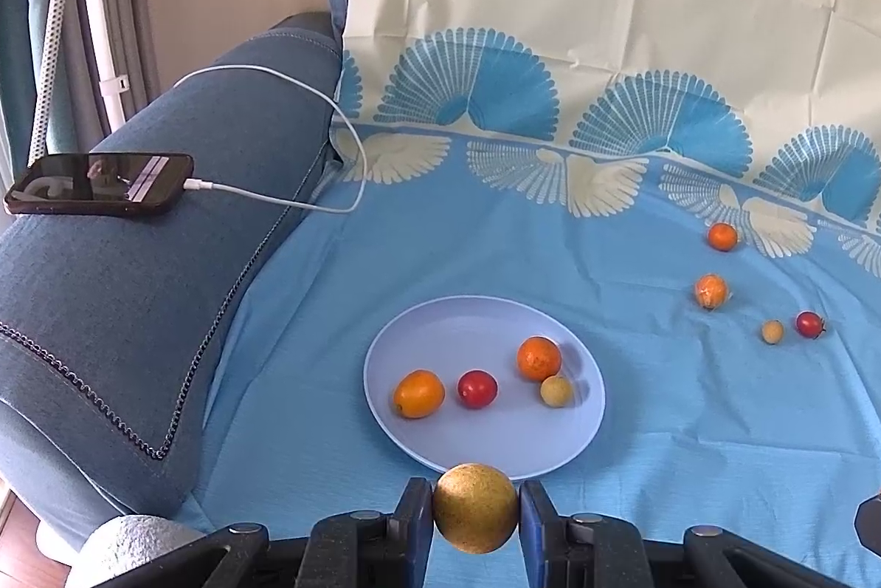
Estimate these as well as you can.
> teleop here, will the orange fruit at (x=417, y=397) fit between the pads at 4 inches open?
Yes
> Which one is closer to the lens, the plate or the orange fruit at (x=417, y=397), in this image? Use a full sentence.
Comparing the plate with the orange fruit at (x=417, y=397), the nearer to the camera is the orange fruit.
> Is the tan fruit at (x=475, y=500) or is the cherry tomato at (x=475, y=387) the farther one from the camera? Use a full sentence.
Between the tan fruit at (x=475, y=500) and the cherry tomato at (x=475, y=387), the more distant from the lens is the cherry tomato.
